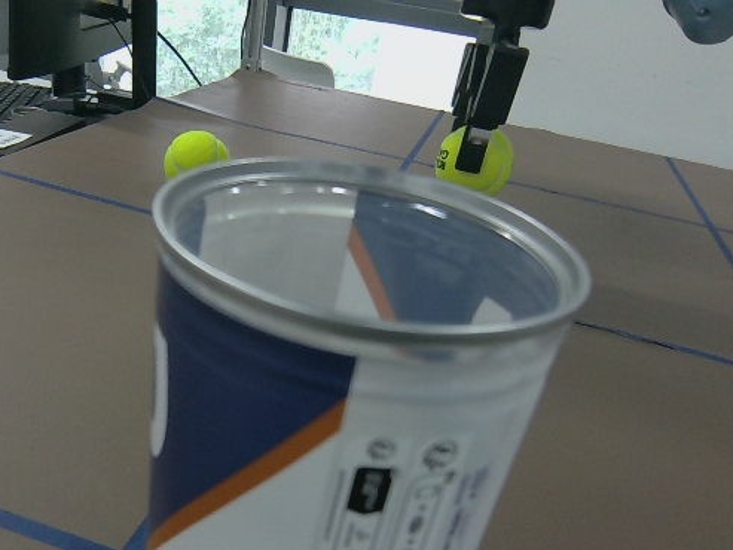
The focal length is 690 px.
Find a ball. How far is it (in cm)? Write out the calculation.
Pixel: (194, 149)
Edges: (163, 159), (220, 141)
Apparent size = sqrt((220 - 163)^2 + (159 - 141)^2) = 60 px
Real size ≈ 6.2 cm
Distance = focal length * real size / apparent size = 690 * 6.2 / 60 = 71.3 cm
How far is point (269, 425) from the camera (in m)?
0.109
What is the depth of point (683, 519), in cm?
39.6
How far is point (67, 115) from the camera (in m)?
1.070
